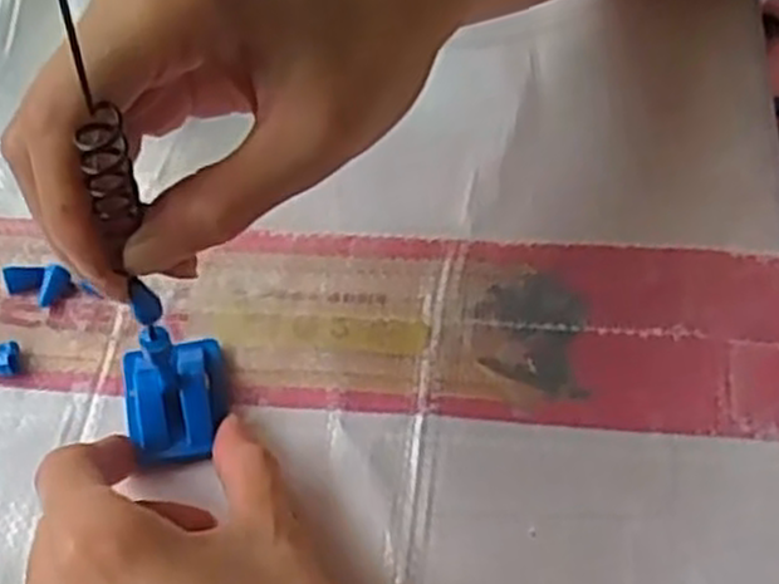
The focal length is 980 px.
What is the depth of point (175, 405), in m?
0.318
